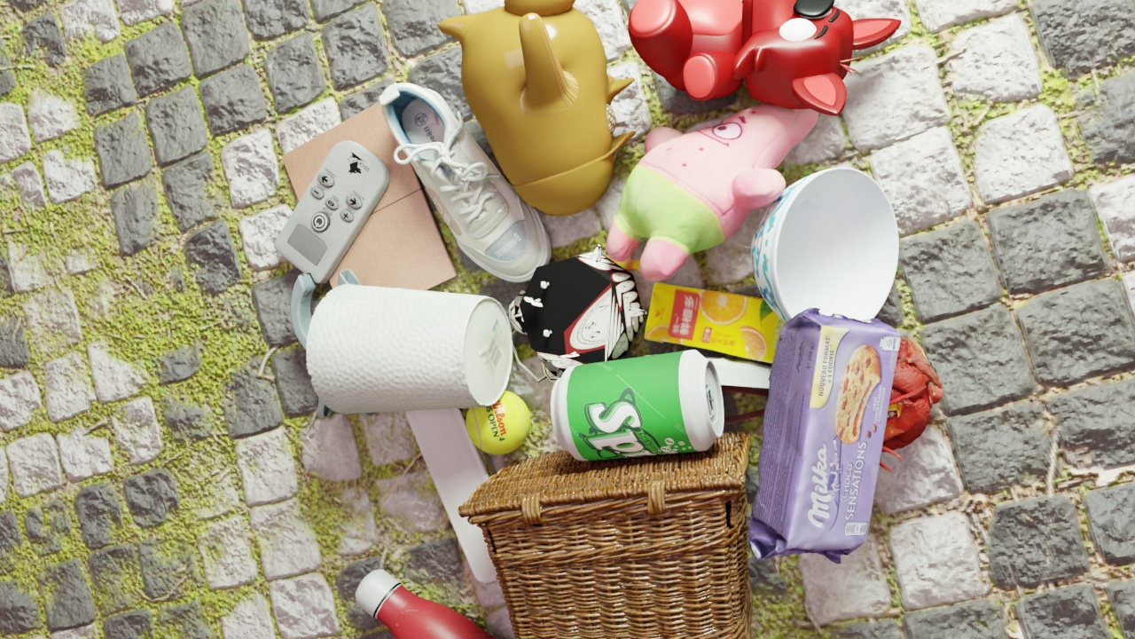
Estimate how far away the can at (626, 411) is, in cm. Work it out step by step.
Opposite edges: (550, 412), (723, 398)
Physical size ≈ 15.5 cm
Size in the image = √((723 − 550)² + (412 − 398)²) = 174 px
Focal length ≈ 810 px
Depth = focal length × physical size ÷ size in the image = 810 × 15.5 ÷ 174 = 72.2 cm
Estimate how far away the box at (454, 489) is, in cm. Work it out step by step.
Opposite edges: (422, 410), (495, 581)
Physical size ≈ 19.5 cm
Size in the image = √((495 − 422)² + (581 − 410)²) = 186 px
Depth = focal length × physical size ÷ size in the image = 810 × 19.5 ÷ 186 = 84.9 cm
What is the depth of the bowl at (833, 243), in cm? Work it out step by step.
Opposite edges: (828, 168), (828, 314)
Physical size ≈ 12.7 cm
Size in the image = 314 − 168 = 146 px
Depth = focal length × physical size ÷ size in the image = 810 × 12.7 ÷ 146 = 70.5 cm
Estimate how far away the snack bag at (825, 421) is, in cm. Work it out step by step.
Opposite edges: (843, 316), (801, 552)
Physical size ≈ 19.1 cm
Size in the image = √((843 − 801)² + (552 − 316)²) = 240 px
Depth = focal length × physical size ÷ size in the image = 810 × 19.1 ÷ 240 = 64.5 cm
